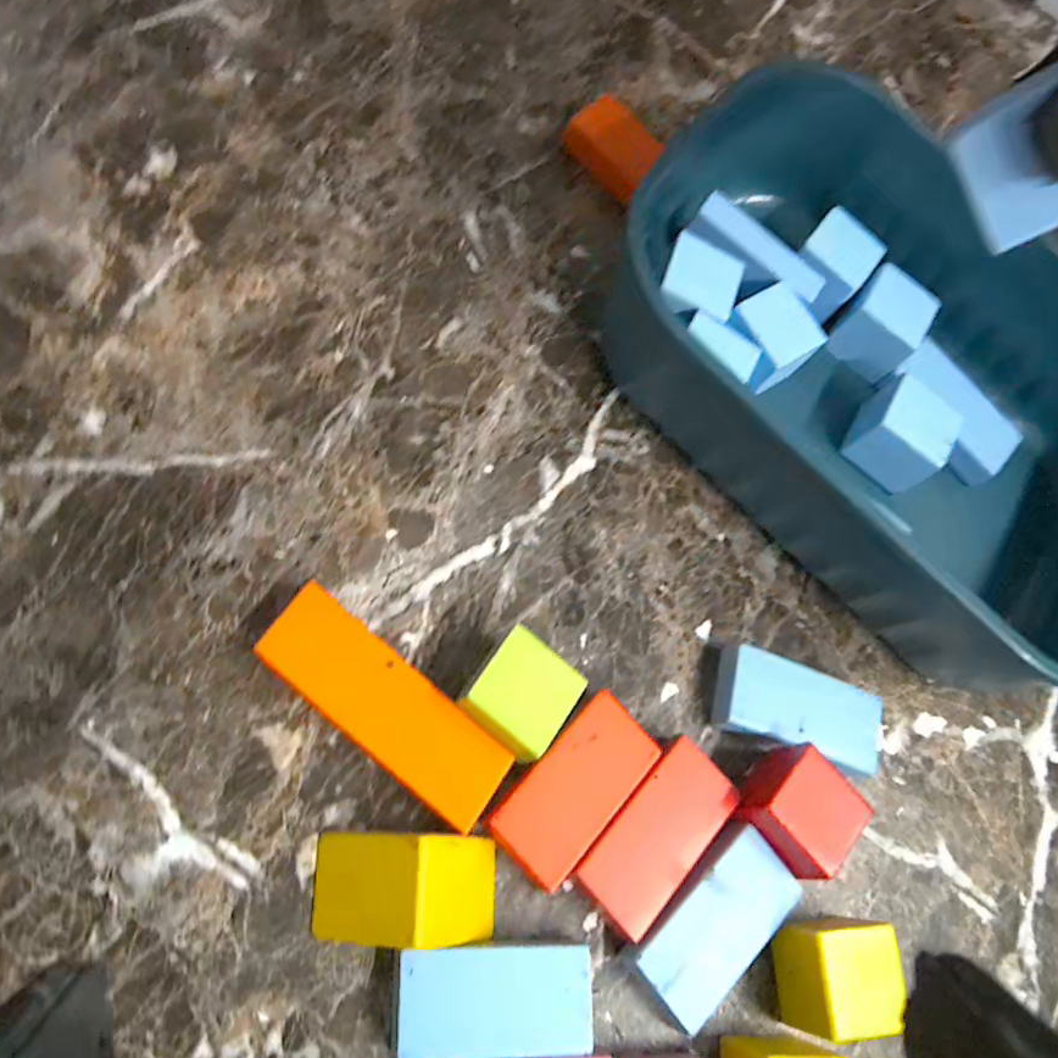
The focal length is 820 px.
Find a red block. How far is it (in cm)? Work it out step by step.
Pixel: (801, 801)
Edge pixels: (769, 843), (845, 777)
Apparent size = sqrt((845 - 769)^2 + (843 - 777)^2) = 101 px
True size: about 3.3 cm
Depth = focal length * true size / apparent size = 820 * 3.3 / 101 = 26.8 cm
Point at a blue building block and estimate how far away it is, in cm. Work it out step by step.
Pixel: (493, 1003)
Edge pixels: (398, 1007), (590, 998)
Apparent size = sqrt((590 - 398)^2 + (1007 - 998)^2) = 192 px
True size: about 5.8 cm
Depth = focal length * true size / apparent size = 820 * 5.8 / 192 = 24.8 cm
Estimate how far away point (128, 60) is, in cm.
33.8
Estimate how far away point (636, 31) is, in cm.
41.4
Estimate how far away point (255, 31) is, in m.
0.358
